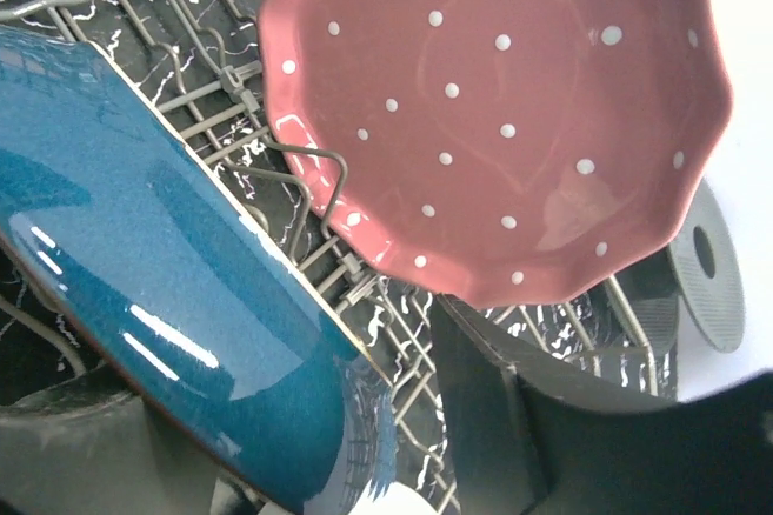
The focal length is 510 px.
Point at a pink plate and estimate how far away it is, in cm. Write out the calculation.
Location: (502, 115)
Edge pixels: (271, 129), (725, 129)
Span in the image = 725 - 271 = 454 px
Physical span ≈ 19.1 cm
Depth = focal length × physical span / span in the image = 510 × 19.1 / 454 = 21.5 cm
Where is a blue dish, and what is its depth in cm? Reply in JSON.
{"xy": [138, 245], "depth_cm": 9.1}
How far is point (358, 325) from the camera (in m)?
0.29
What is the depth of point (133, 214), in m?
0.10
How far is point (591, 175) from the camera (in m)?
0.20
